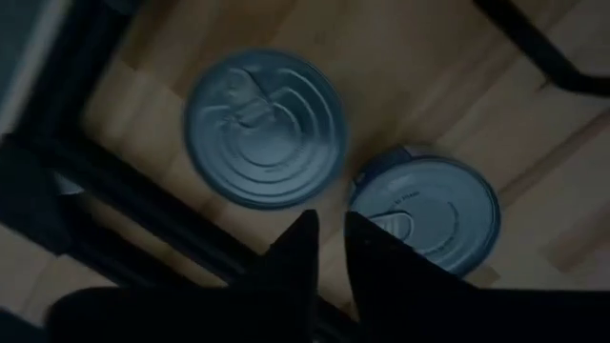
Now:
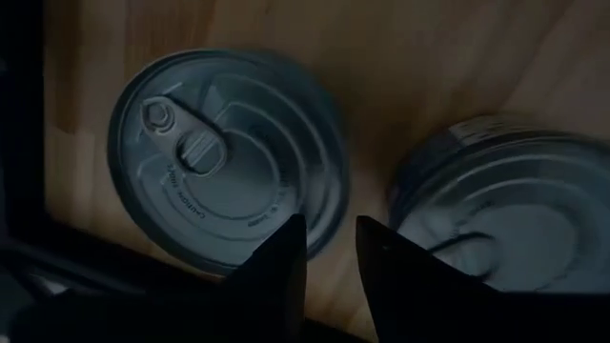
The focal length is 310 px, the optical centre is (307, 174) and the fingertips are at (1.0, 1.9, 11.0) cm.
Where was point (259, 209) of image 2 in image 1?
[276, 162]
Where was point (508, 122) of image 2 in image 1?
[436, 151]
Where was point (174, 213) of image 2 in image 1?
[214, 150]
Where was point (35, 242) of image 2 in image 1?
[71, 147]
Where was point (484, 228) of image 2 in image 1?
[408, 208]
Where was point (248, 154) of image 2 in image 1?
[283, 123]
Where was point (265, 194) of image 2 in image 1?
[284, 153]
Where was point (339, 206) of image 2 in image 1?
[331, 171]
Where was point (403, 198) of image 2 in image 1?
[365, 181]
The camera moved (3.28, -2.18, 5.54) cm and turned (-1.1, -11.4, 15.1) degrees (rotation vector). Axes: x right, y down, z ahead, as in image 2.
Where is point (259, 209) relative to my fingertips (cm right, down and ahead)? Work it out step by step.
Match in image 1: (276, 162)
Lens distortion: small
With the camera's turn undone = (276, 162) rotated by (1.1, 11.4, -15.1) degrees = (334, 156)
Disparity in x = 334 - 259 = 75 px
Pixels from centre = 334 - 307 = 27 px
Depth = (focal length * move right - pixels from centre * move ahead) / disparity = (310 * 3.28 - 27 * 5.54) / 75 = (1016.8 - 149.58) / 75 = 867.22 / 75 = 11.6 cm
Right of the camera = (x - centre x) * depth / focal length = (259 - 307) * 11.6 / 310 = -1.8 cm
Down from the camera = (y - centre y) * depth / focal length = (209 - 174) * 11.6 / 310 = 1.3 cm
Offset = (right, down, depth) - fingertips = (-1.8, 1.3, 11.6) - (1.0, 1.9, 11.0) = (-2.8, -0.6, 0.6) cm
Would the fingertips close on that exact spot? maybe
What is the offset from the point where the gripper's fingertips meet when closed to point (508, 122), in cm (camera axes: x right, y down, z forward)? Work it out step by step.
Match in image 1: (436, 151)
Lens distortion: small
With the camera's turn undone = (436, 151) rotated by (1.1, 11.4, -15.1) degrees = (503, 97)
Disparity in y = 97 - 122 = -25 px
Pixels from centre = 97 - 174 = -77 px
Depth = (focal length * move down - pixels from centre * move ahead) / disparity = (310 * (-2.18) - (-77) * 5.54) / (-25) = (-675.8 - (-426.58)) / (-25) = -249.22 / (-25) = 10.0 cm
Right of the camera = (x - centre x) * depth / focal length = (508 - 307) * 10.0 / 310 = 6.5 cm
Down from the camera = (y - centre y) * depth / focal length = (122 - 174) * 10.0 / 310 = -1.7 cm
Offset = (right, down, depth) - fingertips = (6.5, -1.7, 10.0) - (1.0, 1.9, 11.0) = (5.5, -3.6, -1.0) cm
Would the fingertips close on that exact spot? no
